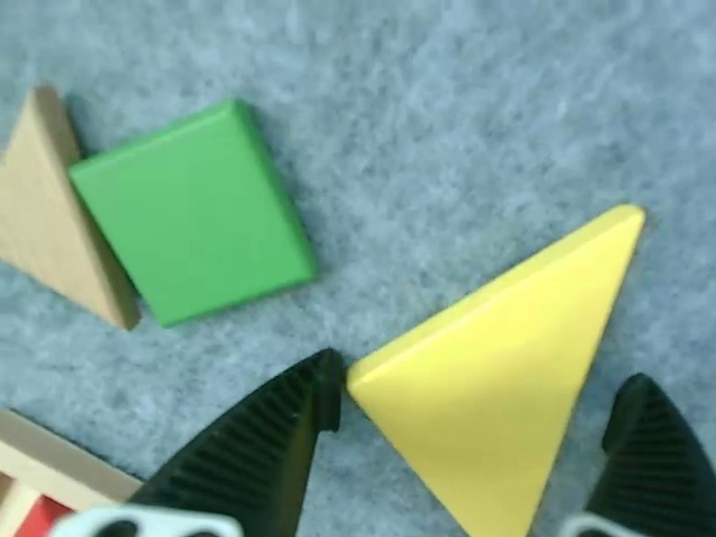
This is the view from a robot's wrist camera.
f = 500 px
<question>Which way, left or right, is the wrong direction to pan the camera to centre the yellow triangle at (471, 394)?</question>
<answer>left</answer>
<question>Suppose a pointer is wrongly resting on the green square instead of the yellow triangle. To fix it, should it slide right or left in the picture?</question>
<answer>right</answer>
